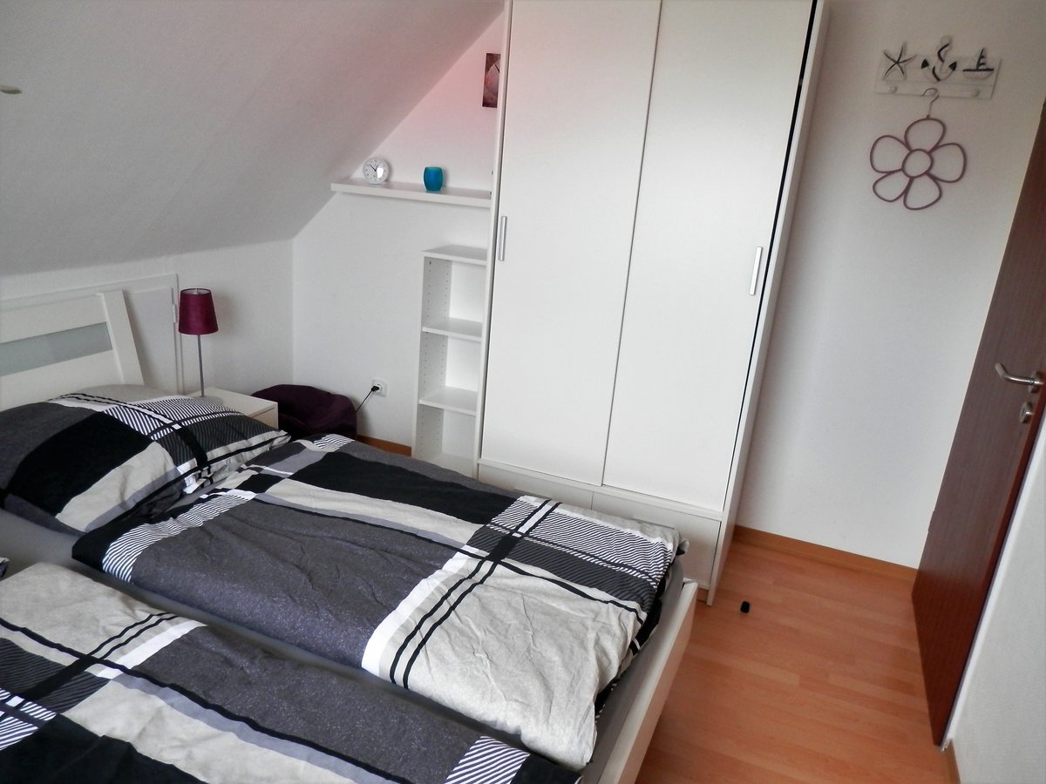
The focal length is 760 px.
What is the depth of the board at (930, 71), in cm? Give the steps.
Edges: (880, 62), (999, 70)
Actual size ~ 39.5 cm
Size in pixels = sqrt((999 - 880)**2 + (70 - 62)**2) = 119 px
Depth = focal length * actual size / size in pixels = 760 * 39.5 / 119 = 252.3 cm
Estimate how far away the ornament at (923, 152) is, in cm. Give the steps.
Edges: (871, 189), (947, 129)
Actual size ~ 33.1 cm
Size in pixels = sqrt((947 - 871)**2 + (189 - 129)**2) = 97 px
Depth = focal length * actual size / size in pixels = 760 * 33.1 / 97 = 259.3 cm
